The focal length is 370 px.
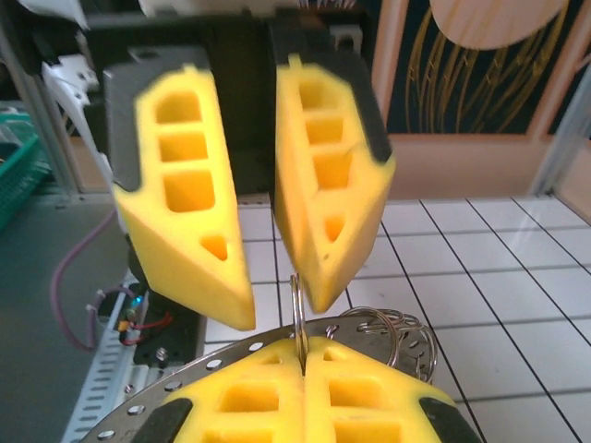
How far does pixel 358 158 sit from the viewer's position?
3.56 inches

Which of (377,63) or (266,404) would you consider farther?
(377,63)

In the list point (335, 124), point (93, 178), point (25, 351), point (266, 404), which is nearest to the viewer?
point (266, 404)

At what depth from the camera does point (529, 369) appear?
442 mm

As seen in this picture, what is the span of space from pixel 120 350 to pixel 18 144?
501 millimetres

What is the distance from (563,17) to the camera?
0.63m

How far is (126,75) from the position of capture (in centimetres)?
9.3

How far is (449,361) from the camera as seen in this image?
44.7cm

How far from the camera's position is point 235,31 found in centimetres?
11.0

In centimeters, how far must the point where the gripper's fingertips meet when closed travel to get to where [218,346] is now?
39.2

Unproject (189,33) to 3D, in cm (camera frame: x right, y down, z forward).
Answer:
(-3.1, -5.7, 10.7)

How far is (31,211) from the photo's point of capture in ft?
2.18

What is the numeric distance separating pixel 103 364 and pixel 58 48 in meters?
0.36

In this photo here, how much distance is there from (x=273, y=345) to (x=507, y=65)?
2.549ft

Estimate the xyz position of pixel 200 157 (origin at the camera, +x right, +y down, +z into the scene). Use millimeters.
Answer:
(-24, -17, 91)

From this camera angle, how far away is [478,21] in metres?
0.62

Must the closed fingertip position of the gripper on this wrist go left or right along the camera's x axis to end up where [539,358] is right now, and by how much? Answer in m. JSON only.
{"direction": "right", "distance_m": 0.305}

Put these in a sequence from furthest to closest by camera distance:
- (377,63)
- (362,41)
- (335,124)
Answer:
(377,63) → (362,41) → (335,124)

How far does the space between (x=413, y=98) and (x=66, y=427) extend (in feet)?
2.35

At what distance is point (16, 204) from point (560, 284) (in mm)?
925

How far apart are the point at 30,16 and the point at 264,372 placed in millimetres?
433

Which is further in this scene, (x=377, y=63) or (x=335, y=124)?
(x=377, y=63)

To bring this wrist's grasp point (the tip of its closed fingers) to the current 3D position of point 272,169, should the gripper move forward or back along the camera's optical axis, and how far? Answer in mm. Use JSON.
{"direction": "forward", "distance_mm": 52}

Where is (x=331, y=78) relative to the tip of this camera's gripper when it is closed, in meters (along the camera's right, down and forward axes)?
(0.008, -0.075, 0.007)

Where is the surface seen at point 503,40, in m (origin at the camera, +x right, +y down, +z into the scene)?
(0.371, -0.329, 0.642)

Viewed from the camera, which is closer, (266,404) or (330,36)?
(266,404)

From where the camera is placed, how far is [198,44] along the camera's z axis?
0.359ft
